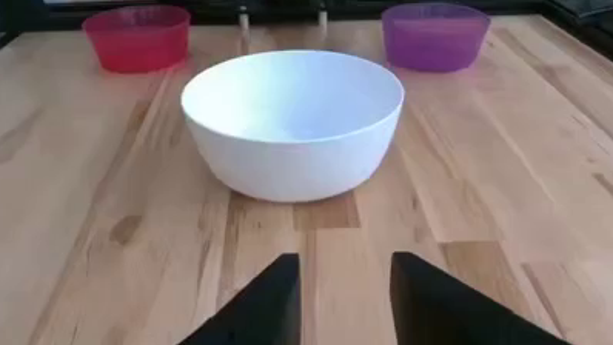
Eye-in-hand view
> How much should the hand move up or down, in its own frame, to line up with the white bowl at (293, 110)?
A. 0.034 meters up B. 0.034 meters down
B. 0.034 meters down
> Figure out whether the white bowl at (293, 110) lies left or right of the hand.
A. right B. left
B. left
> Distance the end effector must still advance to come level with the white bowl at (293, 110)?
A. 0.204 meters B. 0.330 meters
B. 0.330 meters
